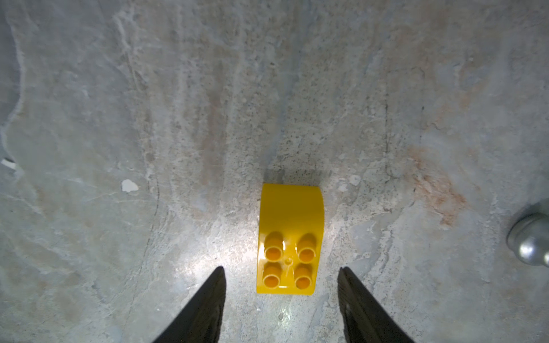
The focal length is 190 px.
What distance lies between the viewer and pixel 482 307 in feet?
0.471

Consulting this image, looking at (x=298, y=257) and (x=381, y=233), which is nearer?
(x=298, y=257)

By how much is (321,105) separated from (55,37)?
127mm

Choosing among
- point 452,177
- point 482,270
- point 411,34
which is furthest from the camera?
point 482,270

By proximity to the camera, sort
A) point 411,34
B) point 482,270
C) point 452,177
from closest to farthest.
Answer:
point 411,34, point 452,177, point 482,270

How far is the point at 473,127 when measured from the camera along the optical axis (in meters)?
0.105

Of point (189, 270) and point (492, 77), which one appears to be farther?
point (189, 270)

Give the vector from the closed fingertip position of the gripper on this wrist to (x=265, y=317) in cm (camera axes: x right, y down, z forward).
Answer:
(-1.1, 5.0, 4.6)

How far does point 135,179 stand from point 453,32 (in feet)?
0.579

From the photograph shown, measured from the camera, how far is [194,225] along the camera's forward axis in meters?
0.117

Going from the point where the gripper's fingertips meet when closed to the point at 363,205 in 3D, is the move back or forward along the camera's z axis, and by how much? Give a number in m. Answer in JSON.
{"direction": "forward", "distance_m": 0.021}

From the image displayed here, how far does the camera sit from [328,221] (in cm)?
11.9

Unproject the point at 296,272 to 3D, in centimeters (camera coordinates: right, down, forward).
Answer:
(0.9, 5.2, 10.4)

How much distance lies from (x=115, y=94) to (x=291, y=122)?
0.289 ft

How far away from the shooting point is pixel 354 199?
115 mm

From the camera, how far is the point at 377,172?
11.0 cm

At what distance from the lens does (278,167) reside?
0.108 m

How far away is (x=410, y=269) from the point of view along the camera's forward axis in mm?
132

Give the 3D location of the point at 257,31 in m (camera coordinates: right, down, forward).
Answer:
(-0.010, -0.059, 0.089)

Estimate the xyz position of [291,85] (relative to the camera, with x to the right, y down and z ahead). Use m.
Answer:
(0.006, -0.039, 0.096)

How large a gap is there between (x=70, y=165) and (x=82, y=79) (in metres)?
0.044

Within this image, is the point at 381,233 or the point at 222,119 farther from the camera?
the point at 381,233

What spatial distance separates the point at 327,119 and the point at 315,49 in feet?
0.102

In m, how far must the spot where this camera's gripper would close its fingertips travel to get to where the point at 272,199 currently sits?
0.037

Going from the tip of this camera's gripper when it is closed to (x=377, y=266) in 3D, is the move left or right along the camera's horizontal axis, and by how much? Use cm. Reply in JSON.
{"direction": "right", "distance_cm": 6.5}

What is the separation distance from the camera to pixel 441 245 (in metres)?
0.126

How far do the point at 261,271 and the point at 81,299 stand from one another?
0.132m
